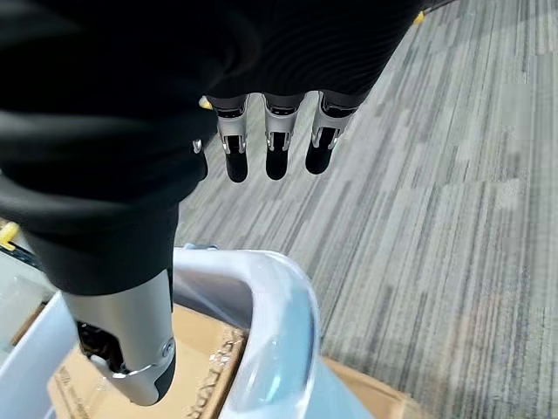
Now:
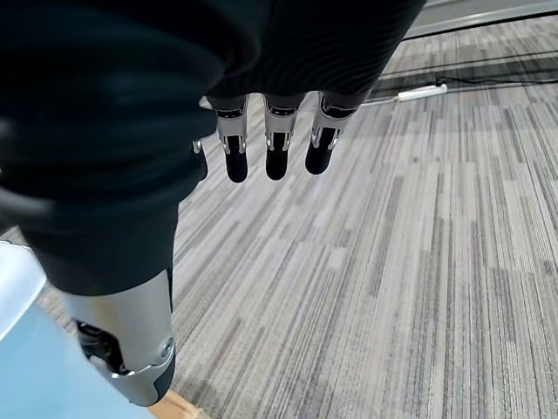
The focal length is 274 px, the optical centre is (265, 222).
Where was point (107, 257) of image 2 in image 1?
on the gripper
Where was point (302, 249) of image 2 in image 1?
[447, 194]
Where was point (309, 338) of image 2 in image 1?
[497, 299]
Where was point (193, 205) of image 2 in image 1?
[294, 176]
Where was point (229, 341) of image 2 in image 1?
[385, 312]
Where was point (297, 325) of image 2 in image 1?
[472, 285]
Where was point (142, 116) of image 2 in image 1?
on the gripper
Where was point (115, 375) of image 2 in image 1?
on the gripper
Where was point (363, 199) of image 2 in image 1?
[521, 111]
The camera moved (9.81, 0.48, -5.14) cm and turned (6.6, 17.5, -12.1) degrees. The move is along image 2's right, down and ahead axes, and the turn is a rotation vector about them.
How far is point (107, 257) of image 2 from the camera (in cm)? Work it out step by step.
Same point in image 1: it moves with the camera, so can't triangulate
Depth ≈ 5.7 cm
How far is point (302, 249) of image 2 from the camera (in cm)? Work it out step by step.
Same point in image 1: (447, 194)
Lens distortion: small
With the camera's turn undone = (447, 194) rotated by (-6.6, -17.5, 12.1) degrees = (343, 253)
Disparity in x = 343 − 302 = 41 px
Pixels from centre = 343 − 265 = 78 px
Depth = (focal length × move right − pixels from centre × move ahead) / disparity = (274 × 9.81 − 78 × (-5.14)) / 41 = (2687.94 − (-400.92)) / 41 = 3088.86 / 41 = 75.3 cm
